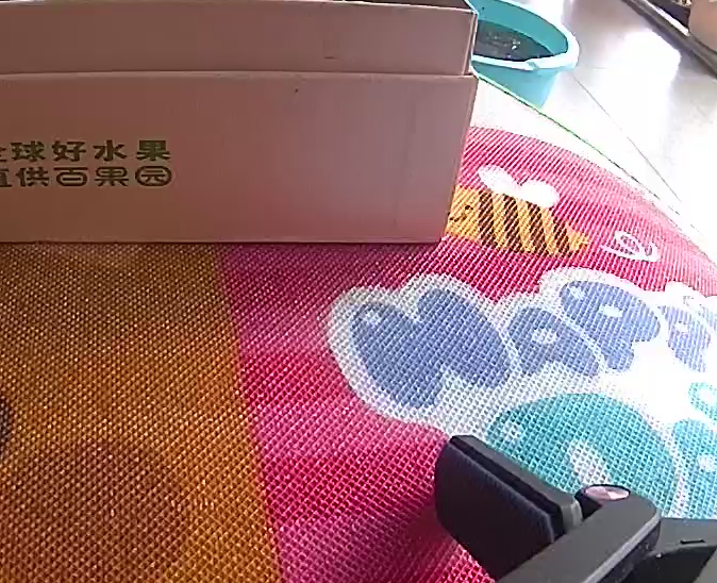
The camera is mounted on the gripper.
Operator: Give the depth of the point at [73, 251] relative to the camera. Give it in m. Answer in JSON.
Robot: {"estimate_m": 0.198}
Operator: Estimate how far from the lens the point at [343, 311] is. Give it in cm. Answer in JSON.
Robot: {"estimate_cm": 19.7}
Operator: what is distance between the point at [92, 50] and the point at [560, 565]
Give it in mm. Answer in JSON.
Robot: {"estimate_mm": 145}
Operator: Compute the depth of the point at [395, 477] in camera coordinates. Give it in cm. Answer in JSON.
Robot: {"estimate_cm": 16.0}
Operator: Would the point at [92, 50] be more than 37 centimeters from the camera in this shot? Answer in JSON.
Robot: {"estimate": false}
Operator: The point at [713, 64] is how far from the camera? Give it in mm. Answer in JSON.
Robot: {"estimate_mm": 1931}
